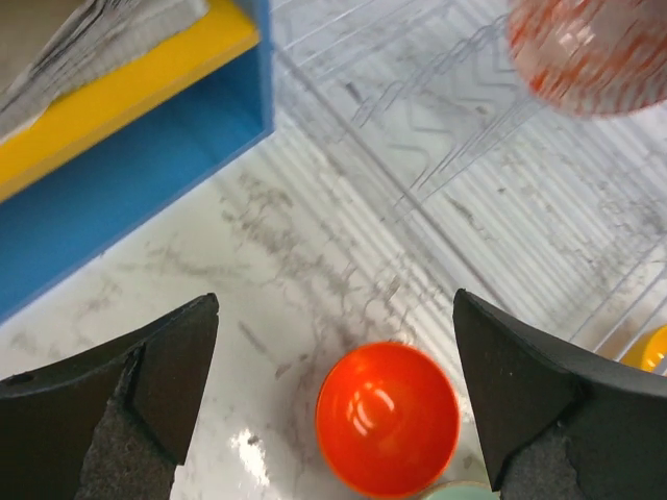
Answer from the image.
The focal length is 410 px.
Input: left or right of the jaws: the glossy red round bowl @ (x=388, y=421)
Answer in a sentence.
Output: The glossy red round bowl lies to the gripper's right.
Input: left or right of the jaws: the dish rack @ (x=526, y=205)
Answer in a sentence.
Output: The dish rack @ (x=526, y=205) lies to the gripper's right.
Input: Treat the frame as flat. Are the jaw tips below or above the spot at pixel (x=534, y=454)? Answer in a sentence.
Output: In the frame, the jaw tips are above the spot at pixel (x=534, y=454).
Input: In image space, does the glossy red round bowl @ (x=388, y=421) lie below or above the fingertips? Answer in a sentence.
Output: The glossy red round bowl @ (x=388, y=421) appears below the fingertips in the image.
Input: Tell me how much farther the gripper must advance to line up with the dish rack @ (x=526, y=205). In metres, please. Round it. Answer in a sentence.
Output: To be level with the dish rack @ (x=526, y=205), the gripper must still advance 0.24 m.
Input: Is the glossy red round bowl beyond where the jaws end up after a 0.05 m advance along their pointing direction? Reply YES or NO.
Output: NO.
